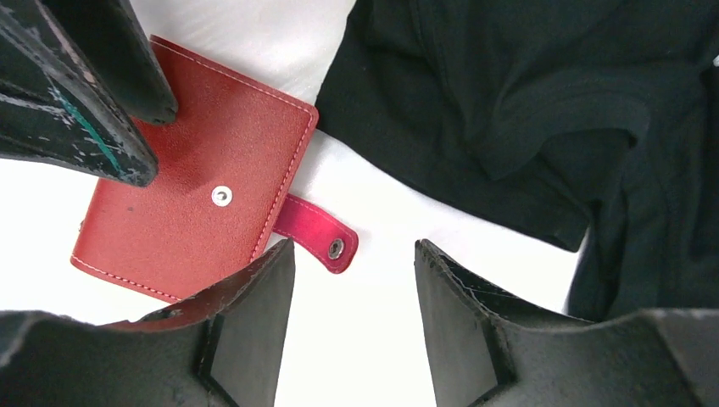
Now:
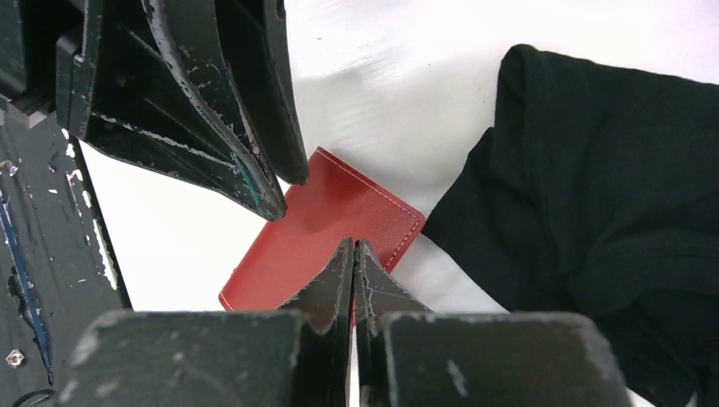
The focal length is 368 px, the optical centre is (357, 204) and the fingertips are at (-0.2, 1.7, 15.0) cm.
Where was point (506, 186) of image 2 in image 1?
[396, 49]
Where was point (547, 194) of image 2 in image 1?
[442, 51]
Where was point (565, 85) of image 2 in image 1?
out of view
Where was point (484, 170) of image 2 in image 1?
[369, 35]
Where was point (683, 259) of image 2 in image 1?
[579, 98]
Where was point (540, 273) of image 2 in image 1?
[445, 144]
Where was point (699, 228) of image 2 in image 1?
[591, 62]
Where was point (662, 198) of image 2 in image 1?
[558, 34]
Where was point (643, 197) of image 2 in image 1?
[539, 35]
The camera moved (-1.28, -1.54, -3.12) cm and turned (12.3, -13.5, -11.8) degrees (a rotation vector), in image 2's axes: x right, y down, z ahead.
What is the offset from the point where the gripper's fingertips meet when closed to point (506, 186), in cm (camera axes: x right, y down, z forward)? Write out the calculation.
In image 1: (396, 49)
Lens distortion: small
Corrected for the turn = (396, 49) rotated by (-12.3, 13.5, 11.8) degrees = (506, 149)
Shift in y = 149 − 186 = -37 px
Pixels from centre = 149 − 204 = -55 px
Depth = (focal length × move down − pixels from centre × move ahead) ÷ shift = (368 × (-1.54) − (-55) × (-3.12)) ÷ (-37) = (-566.72 − 171.6) ÷ (-37) = -738.32 ÷ (-37) = 20.0 cm
Right of the camera = (x − centre x) × depth ÷ focal length = (506 − 357) × 20.0 ÷ 368 = 8.1 cm
Down from the camera = (y − centre y) × depth ÷ focal length = (186 − 204) × 20.0 ÷ 368 = -1.0 cm
Offset = (right, down, depth) − fingertips = (8.1, -1.0, 20.0) − (-0.2, 1.7, 15.0) = (8.3, -2.7, 5.0) cm
Would the fingertips close on that exact spot? no
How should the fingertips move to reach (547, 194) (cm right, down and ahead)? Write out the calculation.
In image 1: (442, 51)
Lens distortion: small
Corrected for the turn = (442, 51) rotated by (-12.3, 13.5, 11.8) degrees = (555, 157)
Shift in y = 157 − 194 = -37 px
Pixels from centre = 157 − 204 = -47 px
Depth = (focal length × move down − pixels from centre × move ahead) ÷ shift = (368 × (-1.54) − (-47) × (-3.12)) ÷ (-37) = (-566.72 − 146.64) ÷ (-37) = -713.36 ÷ (-37) = 19.3 cm
Right of the camera = (x − centre x) × depth ÷ focal length = (547 − 357) × 19.3 ÷ 368 = 10.0 cm
Down from the camera = (y − centre y) × depth ÷ focal length = (194 − 204) × 19.3 ÷ 368 = -0.5 cm
Offset = (right, down, depth) − fingertips = (10.0, -0.5, 19.3) − (-0.2, 1.7, 15.0) = (10.2, -2.2, 4.3) cm
Would the fingertips close on that exact spot? no
